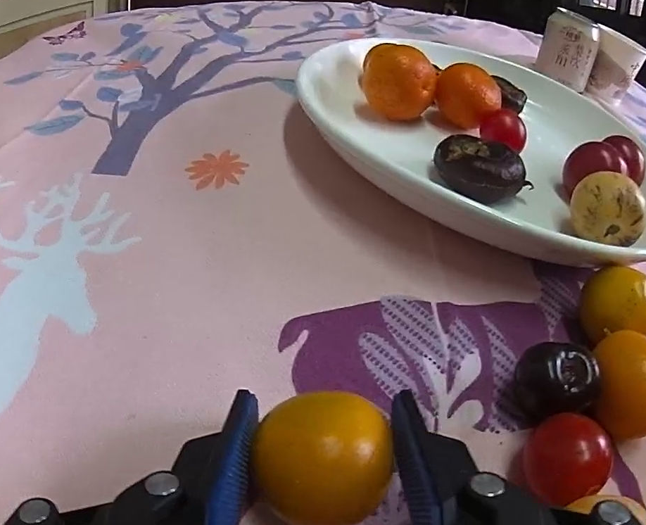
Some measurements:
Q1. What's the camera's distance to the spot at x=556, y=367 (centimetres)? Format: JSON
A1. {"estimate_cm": 12.0}

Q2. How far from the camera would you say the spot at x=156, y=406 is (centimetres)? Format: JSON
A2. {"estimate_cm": 12.5}

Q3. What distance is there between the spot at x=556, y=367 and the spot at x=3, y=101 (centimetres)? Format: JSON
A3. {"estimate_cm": 40.6}

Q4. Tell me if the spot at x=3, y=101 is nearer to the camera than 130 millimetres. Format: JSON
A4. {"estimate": false}

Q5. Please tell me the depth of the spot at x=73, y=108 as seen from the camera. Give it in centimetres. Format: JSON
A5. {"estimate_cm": 26.6}

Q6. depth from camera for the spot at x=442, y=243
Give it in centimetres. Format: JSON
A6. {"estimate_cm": 19.0}

